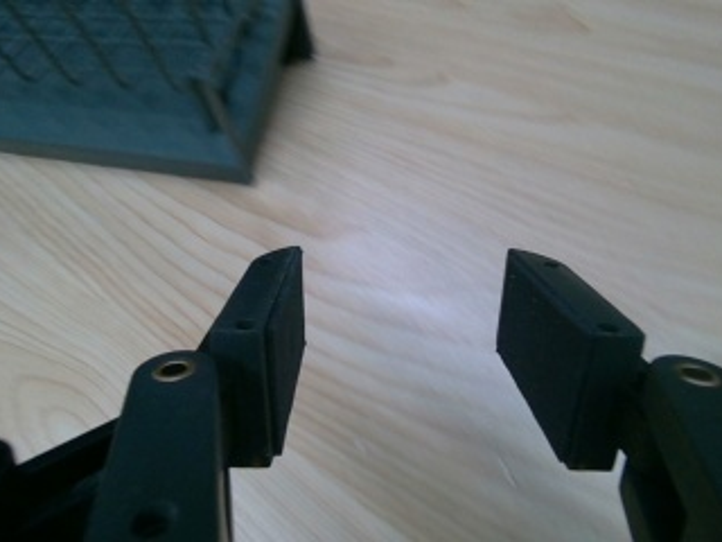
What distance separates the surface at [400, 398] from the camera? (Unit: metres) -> 0.166
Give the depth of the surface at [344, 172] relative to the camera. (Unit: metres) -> 0.222
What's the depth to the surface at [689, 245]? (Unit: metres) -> 0.179
